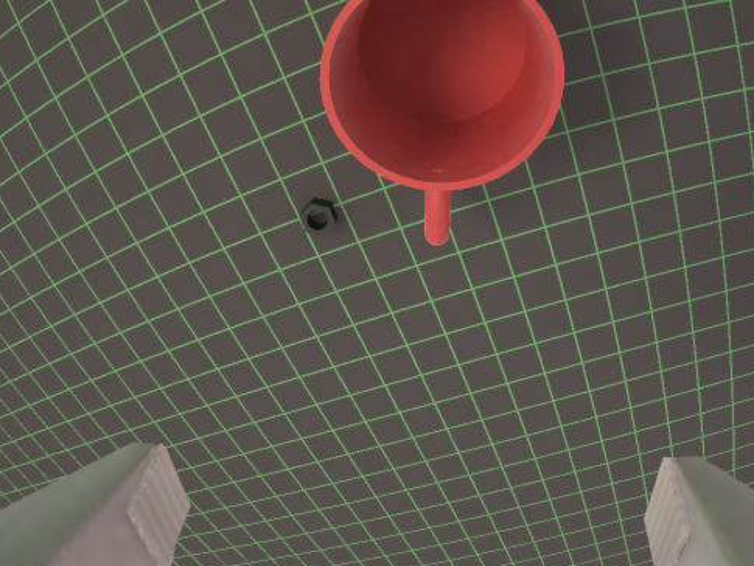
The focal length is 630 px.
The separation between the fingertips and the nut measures 24 cm.
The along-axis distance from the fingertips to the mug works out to 22 cm.
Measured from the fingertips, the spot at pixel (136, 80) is 27 cm away.
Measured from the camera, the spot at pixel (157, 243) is 31 cm away.
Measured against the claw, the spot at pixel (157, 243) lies left.
